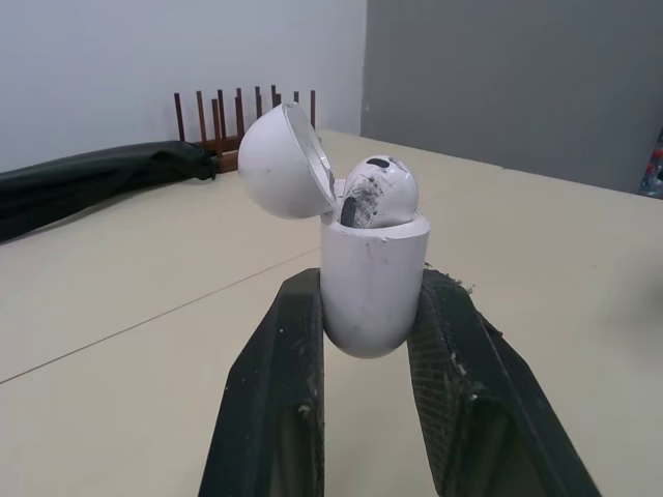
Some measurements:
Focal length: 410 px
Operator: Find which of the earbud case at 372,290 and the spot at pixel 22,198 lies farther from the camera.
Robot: the spot at pixel 22,198
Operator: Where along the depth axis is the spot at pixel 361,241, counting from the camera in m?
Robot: 0.071m
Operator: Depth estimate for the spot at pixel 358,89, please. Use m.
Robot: 0.914m
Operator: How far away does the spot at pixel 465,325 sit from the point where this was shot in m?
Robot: 0.068m
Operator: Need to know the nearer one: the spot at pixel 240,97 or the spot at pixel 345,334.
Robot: the spot at pixel 345,334
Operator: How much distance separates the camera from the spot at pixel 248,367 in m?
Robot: 0.065m
